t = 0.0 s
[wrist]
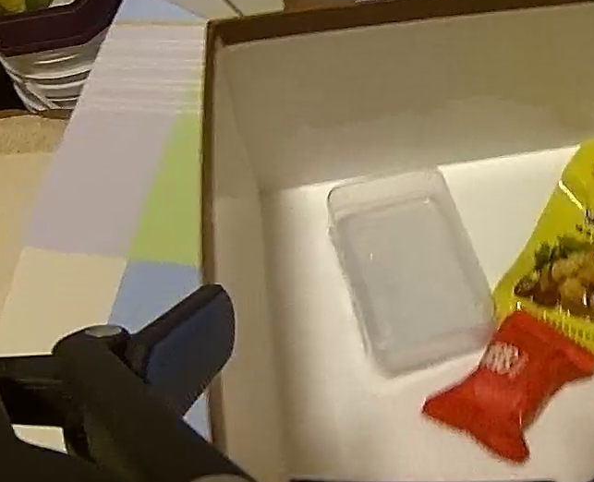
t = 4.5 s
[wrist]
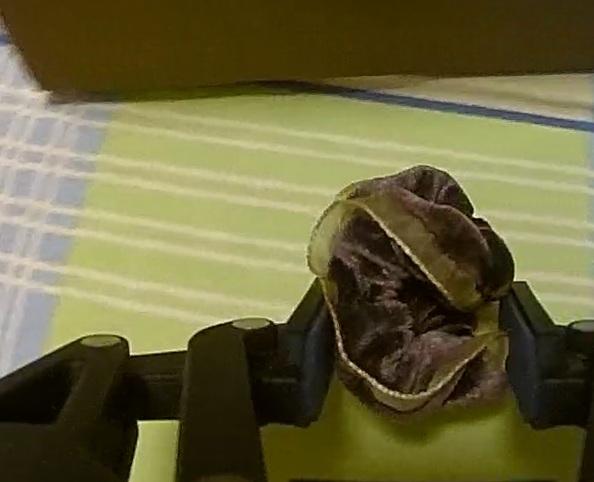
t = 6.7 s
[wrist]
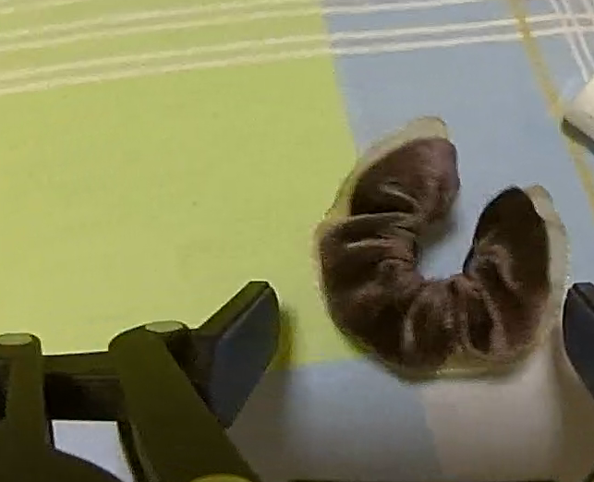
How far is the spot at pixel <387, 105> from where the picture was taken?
213 mm
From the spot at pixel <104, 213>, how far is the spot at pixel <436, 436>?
112 mm
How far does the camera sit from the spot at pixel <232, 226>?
198 mm
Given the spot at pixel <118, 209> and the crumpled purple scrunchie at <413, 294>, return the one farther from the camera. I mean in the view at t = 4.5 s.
The spot at pixel <118, 209>
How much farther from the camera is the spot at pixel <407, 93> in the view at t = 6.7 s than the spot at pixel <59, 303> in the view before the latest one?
35 mm
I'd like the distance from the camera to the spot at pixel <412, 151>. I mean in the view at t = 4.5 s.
194 mm
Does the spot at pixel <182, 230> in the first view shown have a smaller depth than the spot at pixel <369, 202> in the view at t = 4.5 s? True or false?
False
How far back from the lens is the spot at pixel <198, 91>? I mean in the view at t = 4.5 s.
202 mm
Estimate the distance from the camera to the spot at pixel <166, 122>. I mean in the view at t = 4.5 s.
199 mm
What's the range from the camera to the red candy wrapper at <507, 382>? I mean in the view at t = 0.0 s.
266 mm
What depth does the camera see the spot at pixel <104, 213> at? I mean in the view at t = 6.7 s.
199 mm
